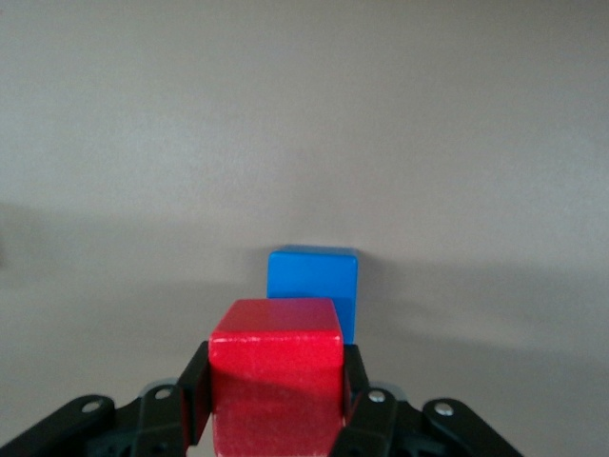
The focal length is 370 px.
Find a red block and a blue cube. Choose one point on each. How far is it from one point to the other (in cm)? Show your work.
Red block: pixel (276, 367), depth ≈ 13.7 cm
Blue cube: pixel (312, 286), depth ≈ 20.1 cm
Offset in the image plane ≈ 2.5 cm
Depth offset = 20.1 - 13.7 = 6.4 cm
Distance = √(offset in the image plane² + depth offset²) = √(2.5² + 6.4²) = 6.9 cm
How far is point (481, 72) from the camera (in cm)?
23.1
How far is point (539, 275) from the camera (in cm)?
23.3
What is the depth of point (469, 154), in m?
0.23
